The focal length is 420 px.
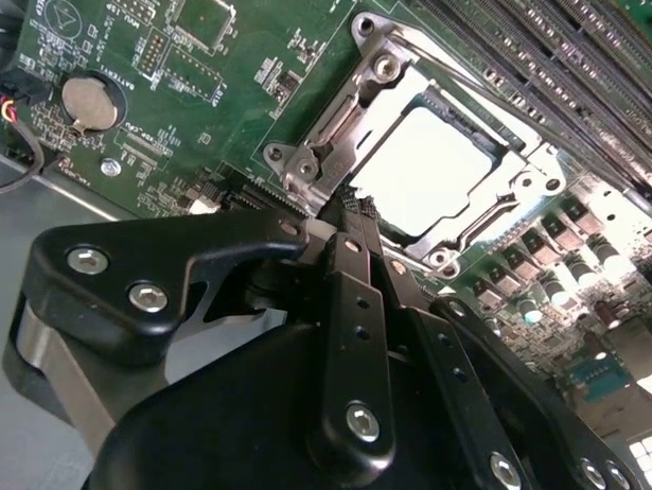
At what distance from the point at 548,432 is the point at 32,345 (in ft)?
0.32

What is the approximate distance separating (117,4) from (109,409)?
0.13 m

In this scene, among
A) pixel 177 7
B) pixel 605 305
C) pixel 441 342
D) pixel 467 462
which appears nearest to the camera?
pixel 467 462

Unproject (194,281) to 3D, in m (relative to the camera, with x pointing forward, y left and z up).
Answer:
(0.086, 0.027, -0.008)

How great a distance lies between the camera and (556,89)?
0.14 meters

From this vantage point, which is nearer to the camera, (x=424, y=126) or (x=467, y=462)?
(x=467, y=462)

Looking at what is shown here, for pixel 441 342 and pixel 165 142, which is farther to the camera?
pixel 165 142

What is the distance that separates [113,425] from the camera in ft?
0.20

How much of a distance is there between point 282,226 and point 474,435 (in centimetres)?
6.6

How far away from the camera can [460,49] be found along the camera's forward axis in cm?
13.7

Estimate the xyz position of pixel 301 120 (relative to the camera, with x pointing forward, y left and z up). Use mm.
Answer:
(156, 9, 46)

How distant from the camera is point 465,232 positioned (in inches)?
6.90

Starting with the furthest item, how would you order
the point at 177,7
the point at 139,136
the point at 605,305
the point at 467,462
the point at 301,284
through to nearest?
the point at 605,305 > the point at 139,136 > the point at 177,7 > the point at 301,284 > the point at 467,462

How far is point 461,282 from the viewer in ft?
0.65

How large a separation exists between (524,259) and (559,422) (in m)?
0.11

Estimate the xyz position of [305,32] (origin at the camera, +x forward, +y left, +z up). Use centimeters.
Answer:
(13.8, 0.7, 7.1)

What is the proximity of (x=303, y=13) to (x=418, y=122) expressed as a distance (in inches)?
2.06

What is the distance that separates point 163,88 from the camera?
15.1 centimetres

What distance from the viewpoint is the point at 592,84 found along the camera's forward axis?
0.14 metres

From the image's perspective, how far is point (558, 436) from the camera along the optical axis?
3.27 inches

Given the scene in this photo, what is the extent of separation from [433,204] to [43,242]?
0.430 feet

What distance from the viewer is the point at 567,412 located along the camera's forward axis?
9.2 centimetres

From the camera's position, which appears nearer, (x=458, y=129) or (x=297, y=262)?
(x=297, y=262)
